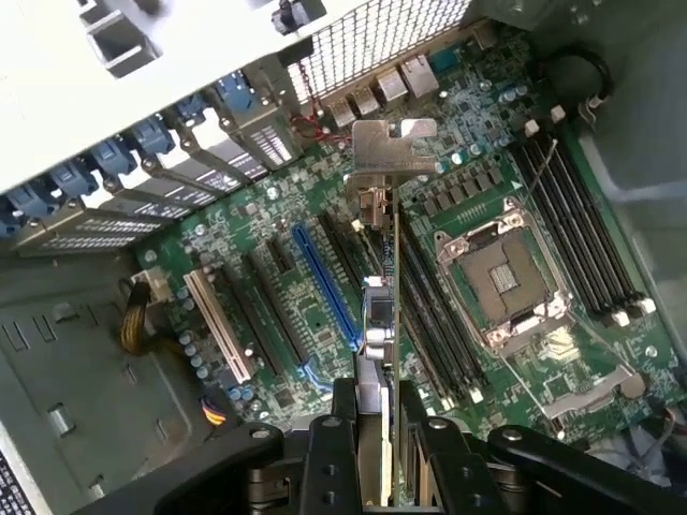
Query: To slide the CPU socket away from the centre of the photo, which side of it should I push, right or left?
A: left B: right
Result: A: left
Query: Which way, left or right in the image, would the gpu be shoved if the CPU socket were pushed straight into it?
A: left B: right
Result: A: left
